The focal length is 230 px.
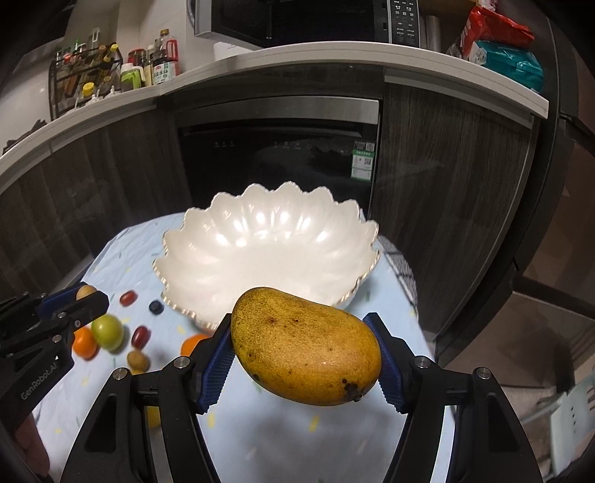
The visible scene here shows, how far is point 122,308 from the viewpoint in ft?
0.847

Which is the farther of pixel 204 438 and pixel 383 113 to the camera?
pixel 383 113

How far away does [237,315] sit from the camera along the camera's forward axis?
101mm

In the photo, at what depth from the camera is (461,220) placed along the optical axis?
1.304 ft

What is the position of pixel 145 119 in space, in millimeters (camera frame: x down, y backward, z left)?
(-409, -474, 462)

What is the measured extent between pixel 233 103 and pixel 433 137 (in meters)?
0.447

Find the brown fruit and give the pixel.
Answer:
[84,292]

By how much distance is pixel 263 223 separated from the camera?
14.88 inches

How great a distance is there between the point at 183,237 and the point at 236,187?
352 millimetres

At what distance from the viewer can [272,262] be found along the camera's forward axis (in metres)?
0.326

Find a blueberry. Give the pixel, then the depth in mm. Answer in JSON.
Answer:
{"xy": [156, 307], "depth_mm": 257}

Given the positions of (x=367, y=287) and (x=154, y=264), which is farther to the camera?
(x=367, y=287)

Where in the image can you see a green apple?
[108,331]

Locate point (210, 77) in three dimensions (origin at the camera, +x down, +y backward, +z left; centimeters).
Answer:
(-42.7, -38.8, 21.5)

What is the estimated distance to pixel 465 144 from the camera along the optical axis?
306mm

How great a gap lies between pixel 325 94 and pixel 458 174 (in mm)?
301

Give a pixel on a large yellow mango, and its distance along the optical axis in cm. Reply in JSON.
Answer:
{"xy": [305, 347], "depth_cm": 8.2}

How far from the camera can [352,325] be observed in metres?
0.091

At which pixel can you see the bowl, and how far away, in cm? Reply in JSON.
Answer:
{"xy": [268, 253], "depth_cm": 34.3}

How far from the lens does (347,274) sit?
10.85 inches

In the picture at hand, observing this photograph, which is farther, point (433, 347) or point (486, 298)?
point (433, 347)

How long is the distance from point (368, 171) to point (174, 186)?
0.629 m
